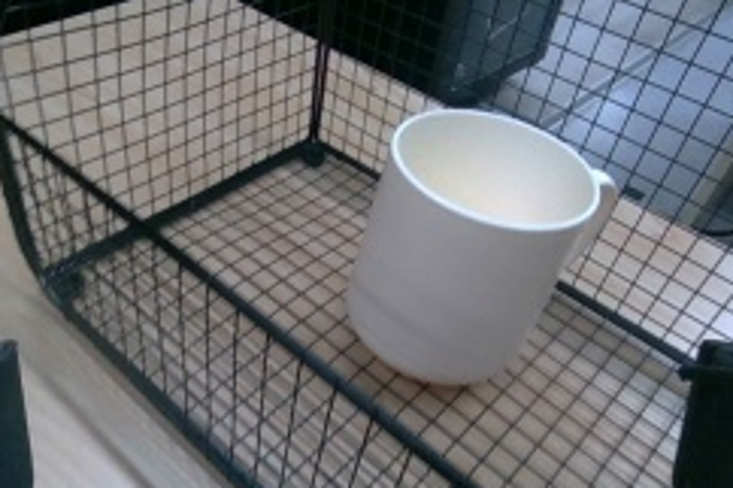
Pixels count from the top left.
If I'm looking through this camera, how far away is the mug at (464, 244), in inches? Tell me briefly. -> The distance from the camera to the mug at (464, 244) is 9.2 in.
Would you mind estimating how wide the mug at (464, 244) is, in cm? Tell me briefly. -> To grasp the mug at (464, 244), the gripper must open about 8.0 cm.
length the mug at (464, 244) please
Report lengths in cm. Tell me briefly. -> Tip to tip, the mug at (464, 244) measures about 11.7 cm.
